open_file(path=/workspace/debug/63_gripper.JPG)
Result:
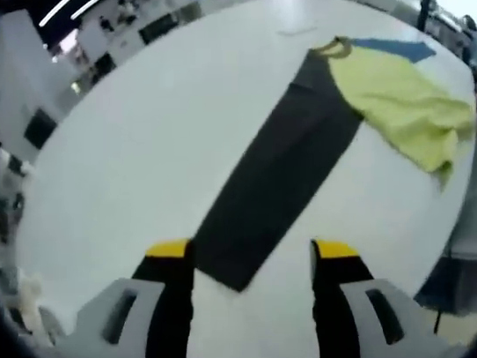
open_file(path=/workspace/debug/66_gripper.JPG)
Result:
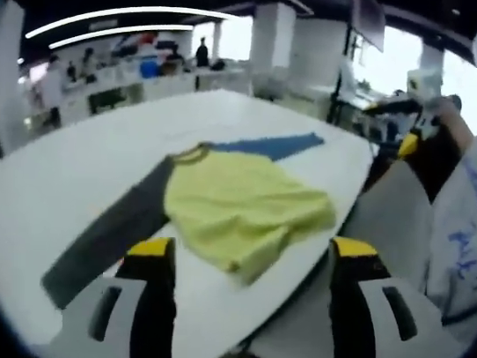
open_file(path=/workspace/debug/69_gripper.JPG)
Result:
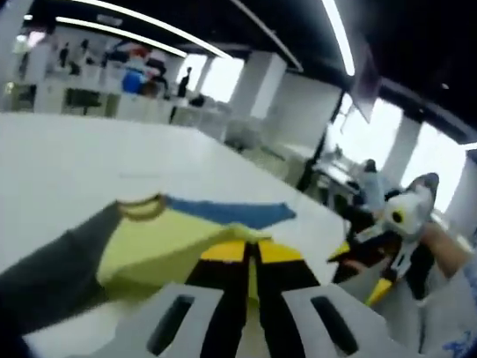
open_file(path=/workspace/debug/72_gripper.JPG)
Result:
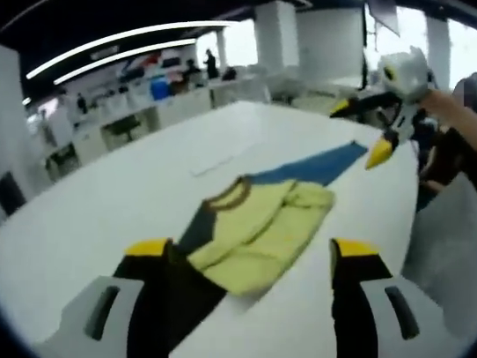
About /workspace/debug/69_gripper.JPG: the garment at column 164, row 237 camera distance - 35.0 cm
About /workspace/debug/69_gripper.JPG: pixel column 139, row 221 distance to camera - 35.4 cm
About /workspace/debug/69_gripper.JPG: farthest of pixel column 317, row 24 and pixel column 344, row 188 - Pixel column 317, row 24
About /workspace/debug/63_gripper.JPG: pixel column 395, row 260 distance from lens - 14.9 cm
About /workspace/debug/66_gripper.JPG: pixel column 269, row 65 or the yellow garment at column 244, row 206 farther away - Pixel column 269, row 65
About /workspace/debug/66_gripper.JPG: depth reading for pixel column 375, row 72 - 280.1 cm
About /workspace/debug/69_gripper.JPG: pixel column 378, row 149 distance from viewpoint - 347.4 cm
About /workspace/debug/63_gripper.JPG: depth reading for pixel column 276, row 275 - 18.6 cm
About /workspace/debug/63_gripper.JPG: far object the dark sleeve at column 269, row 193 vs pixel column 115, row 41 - Pixel column 115, row 41
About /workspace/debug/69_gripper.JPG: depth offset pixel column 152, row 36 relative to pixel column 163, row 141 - 361.8 cm
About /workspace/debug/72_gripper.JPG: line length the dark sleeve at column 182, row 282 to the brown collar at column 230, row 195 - 24.6 cm
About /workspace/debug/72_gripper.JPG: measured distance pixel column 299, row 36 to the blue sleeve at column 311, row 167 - 520.3 cm
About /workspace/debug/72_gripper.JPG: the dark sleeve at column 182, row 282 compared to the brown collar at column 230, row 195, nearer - The dark sleeve
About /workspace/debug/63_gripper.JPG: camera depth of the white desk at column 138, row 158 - 31.6 cm
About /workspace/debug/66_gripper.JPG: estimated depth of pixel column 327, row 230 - 33.9 cm
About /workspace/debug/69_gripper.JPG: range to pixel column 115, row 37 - 380.9 cm
